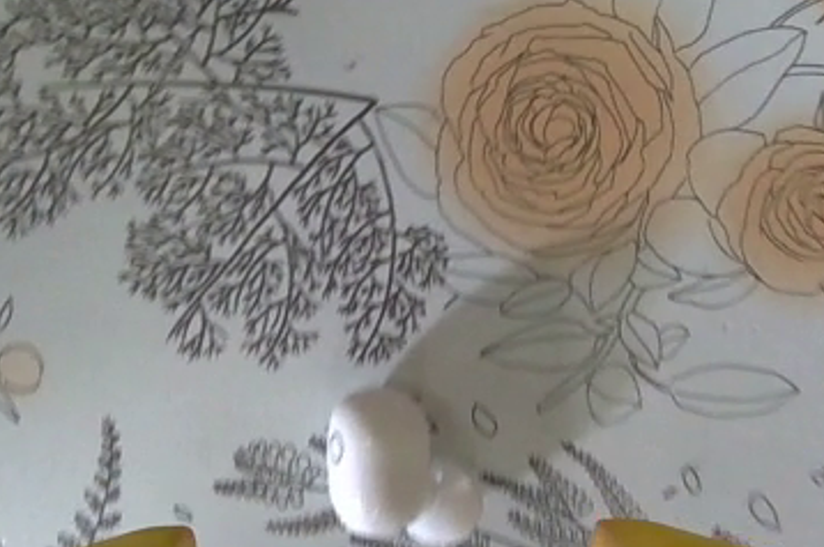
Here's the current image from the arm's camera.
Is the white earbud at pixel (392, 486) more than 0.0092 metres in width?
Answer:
yep
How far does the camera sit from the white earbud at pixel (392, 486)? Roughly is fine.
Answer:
13 centimetres or so.
